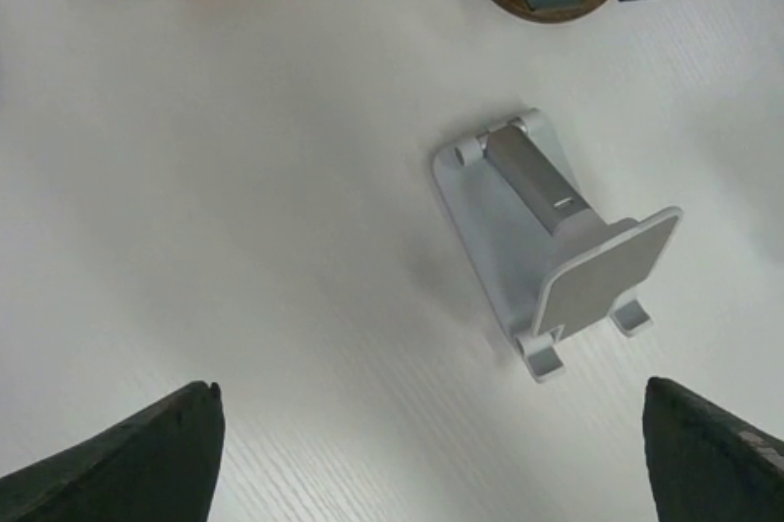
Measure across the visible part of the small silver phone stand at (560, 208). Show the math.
Actual size ≈ 12.6 cm
Opposite edges: (515, 118), (622, 332)
Size in the image = √((622 - 515)² + (332 - 118)²) = 239 px
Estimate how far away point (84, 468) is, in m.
0.096
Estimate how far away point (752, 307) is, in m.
0.404
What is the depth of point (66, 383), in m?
0.328
